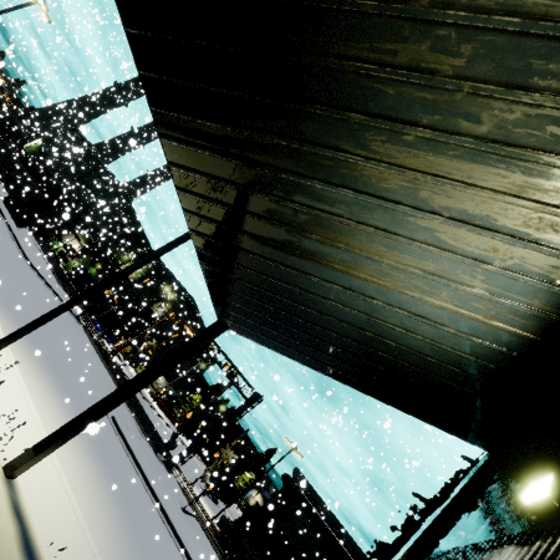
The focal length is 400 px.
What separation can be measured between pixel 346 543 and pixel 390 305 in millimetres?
50917

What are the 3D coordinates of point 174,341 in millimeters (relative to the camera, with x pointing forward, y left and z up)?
(74654, 19901, -11506)

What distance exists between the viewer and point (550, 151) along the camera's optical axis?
11.1 feet

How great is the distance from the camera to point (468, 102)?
11.1ft

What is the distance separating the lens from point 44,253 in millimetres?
45758

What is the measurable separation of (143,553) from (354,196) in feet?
48.6

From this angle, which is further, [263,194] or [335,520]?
[335,520]

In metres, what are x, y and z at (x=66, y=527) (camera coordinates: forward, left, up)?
(8.81, 4.78, -5.51)

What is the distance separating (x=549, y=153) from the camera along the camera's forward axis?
3.40m

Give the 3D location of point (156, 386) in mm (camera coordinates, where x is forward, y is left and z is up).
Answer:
(69665, 21863, -18629)

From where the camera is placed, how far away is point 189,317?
240 feet

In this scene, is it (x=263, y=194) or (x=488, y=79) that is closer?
(x=488, y=79)

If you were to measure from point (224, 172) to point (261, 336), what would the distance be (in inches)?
179

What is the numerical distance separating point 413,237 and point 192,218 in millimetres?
3755

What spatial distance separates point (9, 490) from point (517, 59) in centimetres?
1005

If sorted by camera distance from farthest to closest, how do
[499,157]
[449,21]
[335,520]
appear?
[335,520]
[499,157]
[449,21]

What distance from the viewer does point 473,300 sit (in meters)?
5.08

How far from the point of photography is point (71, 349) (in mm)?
25425

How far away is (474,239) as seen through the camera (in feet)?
14.4

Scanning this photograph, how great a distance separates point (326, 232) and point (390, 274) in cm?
103

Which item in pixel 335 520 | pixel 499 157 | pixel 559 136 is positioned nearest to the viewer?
pixel 559 136

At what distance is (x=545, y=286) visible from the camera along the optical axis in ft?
14.5
